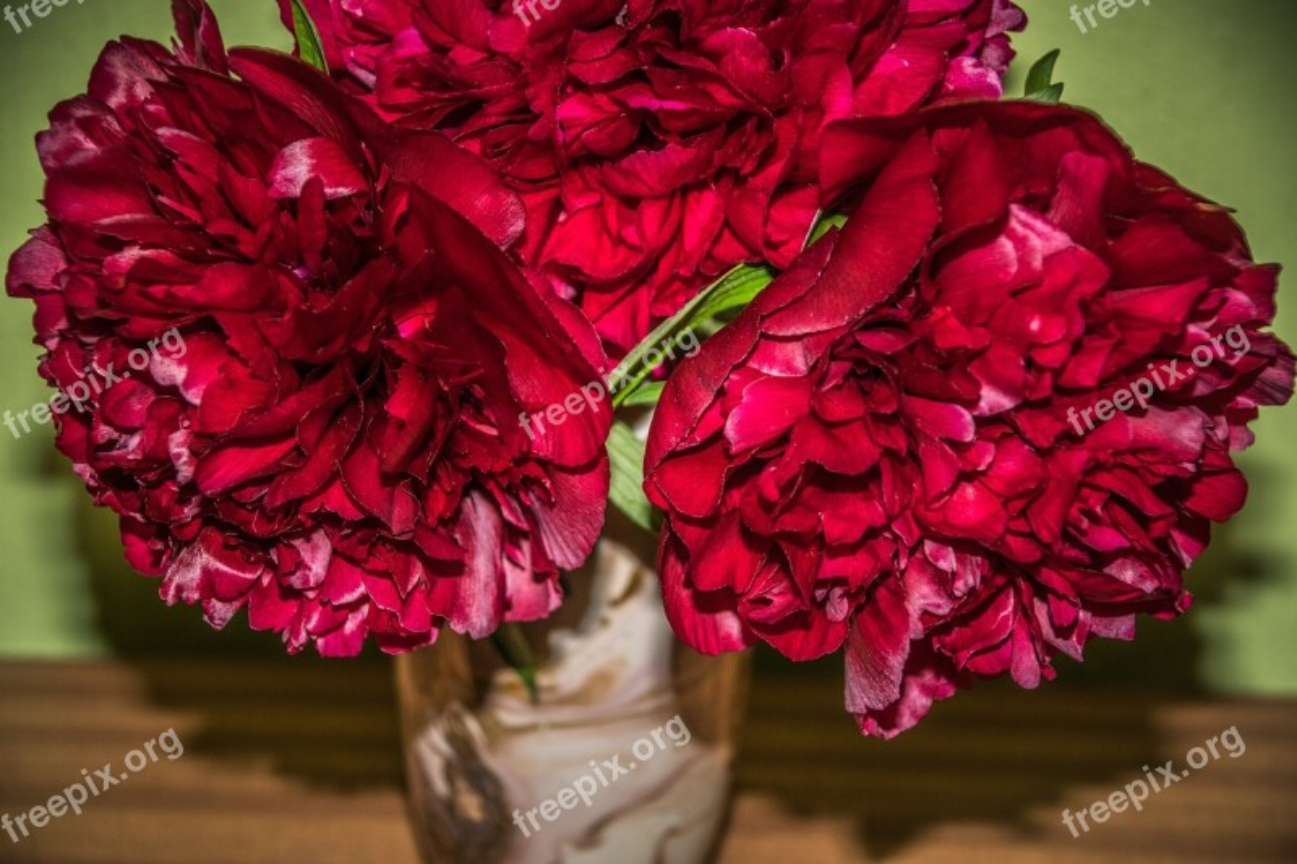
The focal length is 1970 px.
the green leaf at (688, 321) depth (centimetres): 47
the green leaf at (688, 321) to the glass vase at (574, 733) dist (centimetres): 14
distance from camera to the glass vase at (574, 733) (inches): 22
